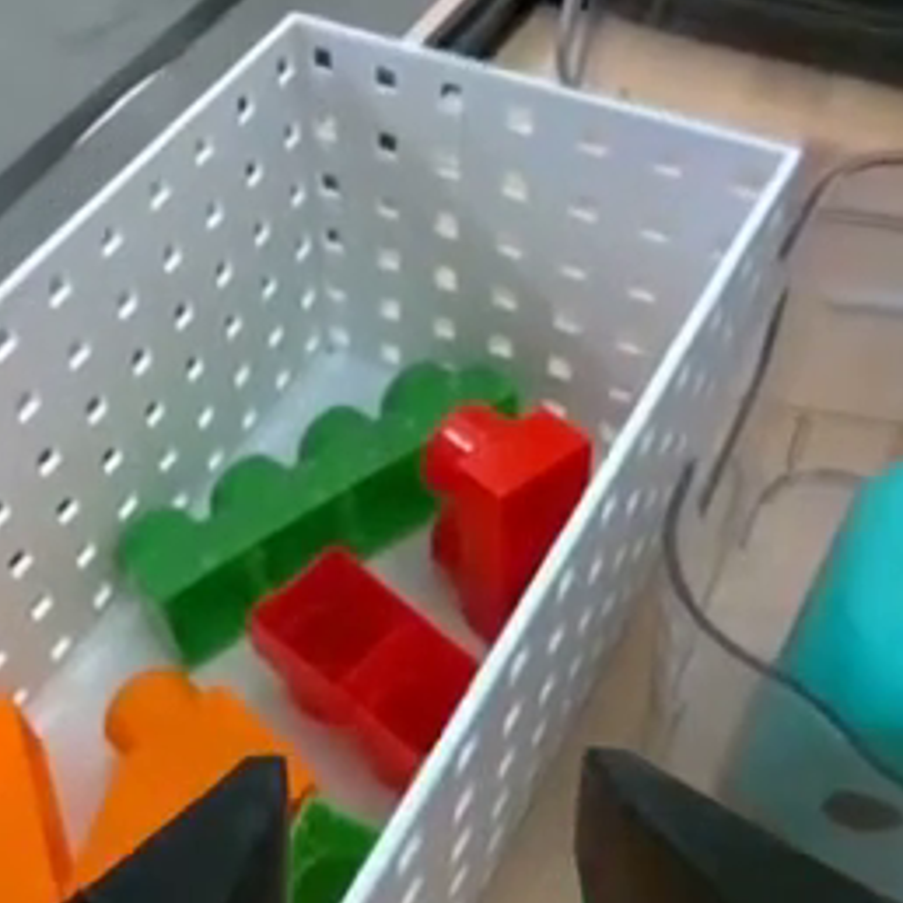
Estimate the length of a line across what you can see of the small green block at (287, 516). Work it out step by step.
Physical size ≈ 12.7 cm
Endpoints: (153, 600), (510, 378)
Size in pixels = √((510 - 153)² + (600 - 378)²) = 420 px
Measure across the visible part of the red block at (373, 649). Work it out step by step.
Physical size ≈ 3.8 cm
Endpoints: (312, 717), (411, 608)
Size in pixels = √((411 - 312)² + (717 - 608)²) = 147 px
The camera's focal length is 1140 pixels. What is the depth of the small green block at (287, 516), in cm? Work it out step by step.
Distance = focal length × physical size / size in pixels = 1140 × 12.7 / 420 = 34.5 cm
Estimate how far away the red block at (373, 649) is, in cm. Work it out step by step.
Distance = focal length × physical size / size in pixels = 1140 × 3.8 / 147 = 29.5 cm
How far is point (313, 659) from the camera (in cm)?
29.0
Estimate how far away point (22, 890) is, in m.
0.260
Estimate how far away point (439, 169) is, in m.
0.317
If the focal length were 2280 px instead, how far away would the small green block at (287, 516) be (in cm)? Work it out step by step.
Distance = focal length × physical size / size in pixels = 2280 × 12.7 / 420 = 68.9 cm
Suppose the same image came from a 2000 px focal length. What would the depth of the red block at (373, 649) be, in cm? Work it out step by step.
Distance = focal length × physical size / size in pixels = 2000 × 3.8 / 147 = 51.7 cm
